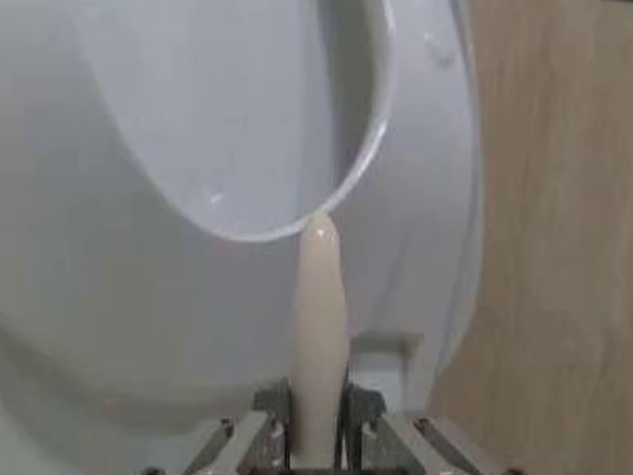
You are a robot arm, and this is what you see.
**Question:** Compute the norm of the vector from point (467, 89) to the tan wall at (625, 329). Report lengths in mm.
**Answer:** ~316 millimetres

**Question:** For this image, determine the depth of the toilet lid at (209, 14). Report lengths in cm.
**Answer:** 33.2 centimetres, roughly.

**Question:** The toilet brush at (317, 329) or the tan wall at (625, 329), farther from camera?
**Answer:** Looks like the tan wall.

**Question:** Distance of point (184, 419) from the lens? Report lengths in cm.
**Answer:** It's about 27.6 centimetres away.

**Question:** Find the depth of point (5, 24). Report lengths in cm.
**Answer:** Looks like 17.9 centimetres.

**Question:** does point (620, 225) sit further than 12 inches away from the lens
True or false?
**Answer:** true

